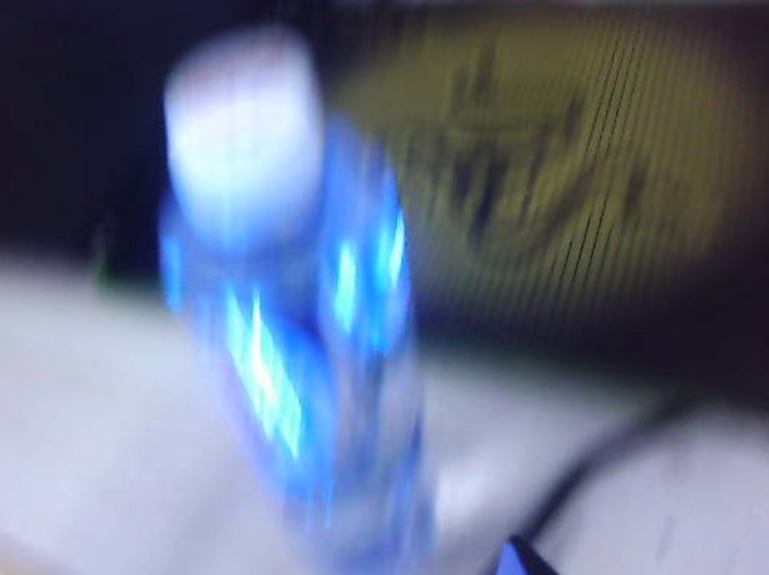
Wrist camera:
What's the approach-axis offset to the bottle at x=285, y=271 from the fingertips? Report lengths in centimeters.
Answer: Approx. 7.6 centimeters.
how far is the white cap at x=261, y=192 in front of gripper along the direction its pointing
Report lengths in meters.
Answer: That'd be 0.077 meters.
